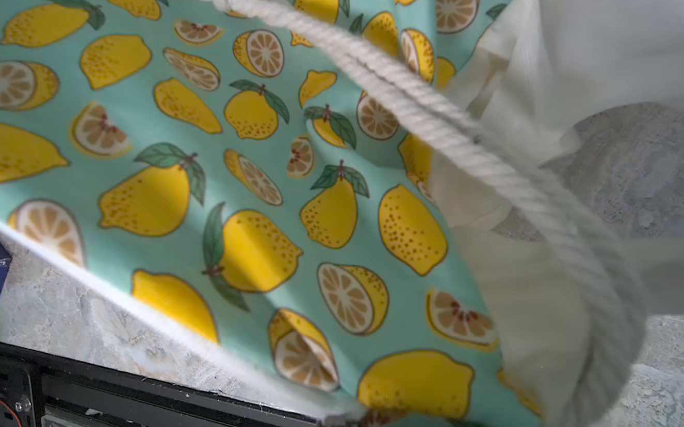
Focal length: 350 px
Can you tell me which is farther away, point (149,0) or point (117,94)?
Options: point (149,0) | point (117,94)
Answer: point (149,0)
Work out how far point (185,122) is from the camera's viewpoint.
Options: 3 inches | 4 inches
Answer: 4 inches
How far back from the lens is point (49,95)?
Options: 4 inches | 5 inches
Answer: 4 inches
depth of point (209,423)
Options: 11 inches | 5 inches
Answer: 11 inches
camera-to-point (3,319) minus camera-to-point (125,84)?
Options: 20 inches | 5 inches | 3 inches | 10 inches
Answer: 10 inches
